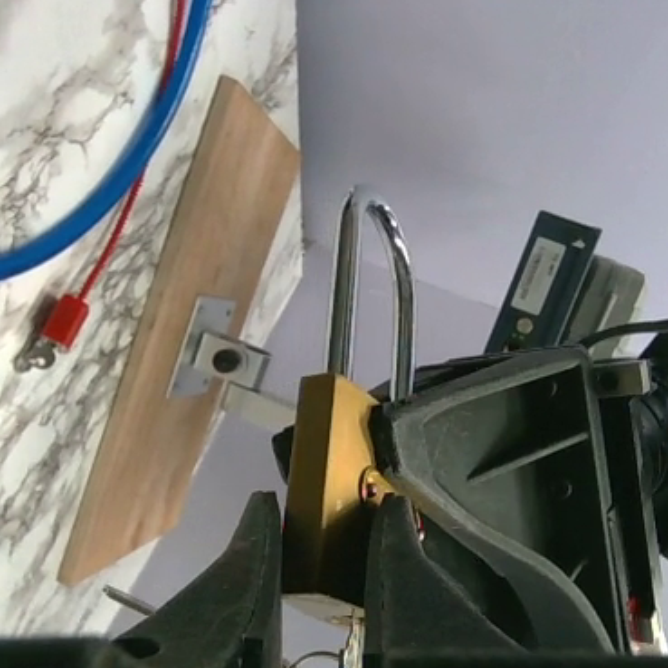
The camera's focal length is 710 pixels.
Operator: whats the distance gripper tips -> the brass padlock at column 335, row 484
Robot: 1.3 cm
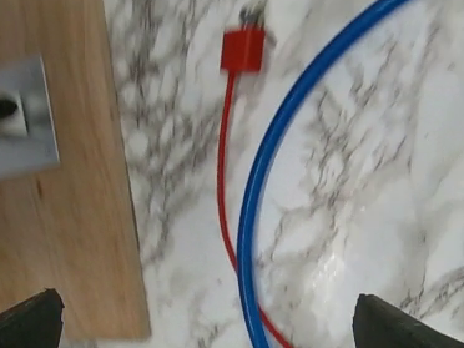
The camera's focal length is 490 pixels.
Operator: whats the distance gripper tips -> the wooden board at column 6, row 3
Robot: 44.1 cm
